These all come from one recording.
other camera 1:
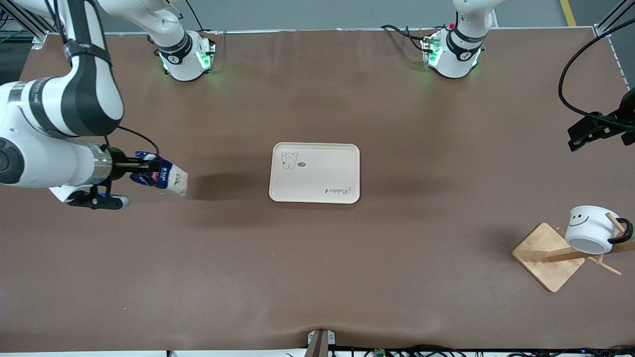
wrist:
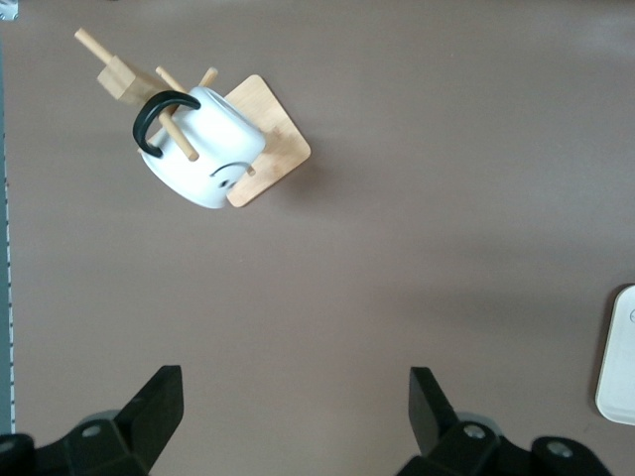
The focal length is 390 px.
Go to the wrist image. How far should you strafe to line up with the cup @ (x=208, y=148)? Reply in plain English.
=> The lateral shift required before the jaws line up with the cup @ (x=208, y=148) is 9.1 cm left.
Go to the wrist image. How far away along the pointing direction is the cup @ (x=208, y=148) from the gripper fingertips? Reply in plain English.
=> The fingertips would come level with the cup @ (x=208, y=148) after a forward move of 19.5 cm.
